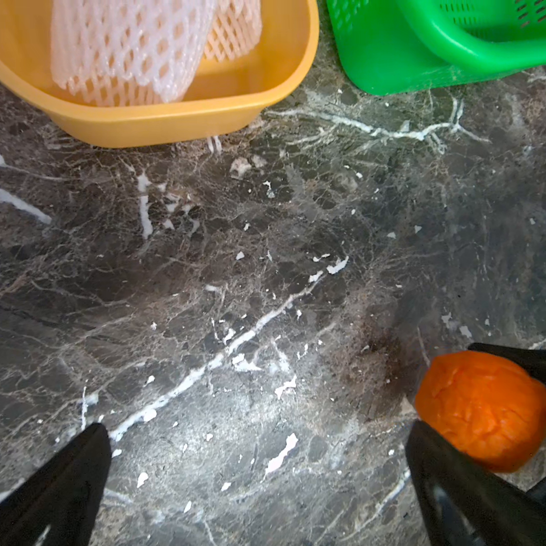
Operator: What do the fingertips have to move, sideways, up/down and forward/back, to reach the green basket at x=382, y=40? Give it in cm.
Robot: right 8, up 12, forward 17
Operator: How far is the orange at x=479, y=401 displaced sideways from the gripper fingers? Give it in cm.
Robot: right 13
Operator: How far is the yellow tub at x=3, y=27 from my fingertips? Give it in cm. Number only.
Robot: 20
